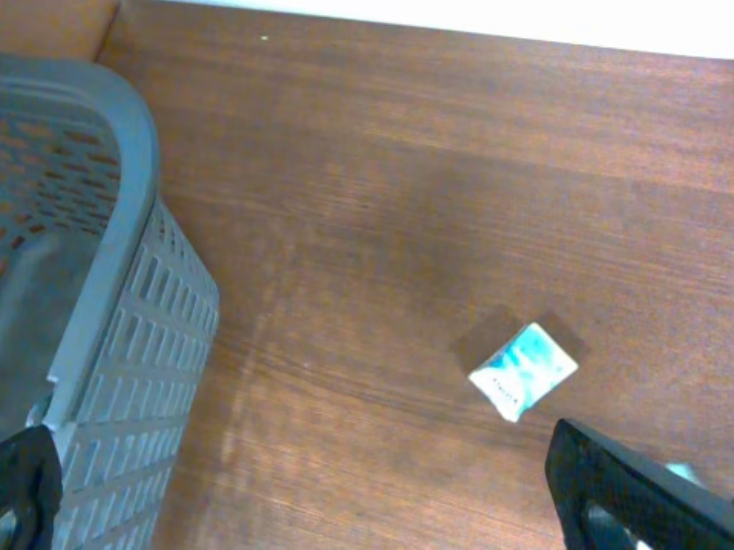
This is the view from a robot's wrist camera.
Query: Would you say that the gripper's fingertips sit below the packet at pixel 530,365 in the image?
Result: yes
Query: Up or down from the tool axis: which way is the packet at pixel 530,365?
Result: down
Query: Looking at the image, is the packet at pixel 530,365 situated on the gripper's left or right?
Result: right
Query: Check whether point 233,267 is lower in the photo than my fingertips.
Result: no
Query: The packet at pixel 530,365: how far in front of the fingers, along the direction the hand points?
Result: about 10.8 inches
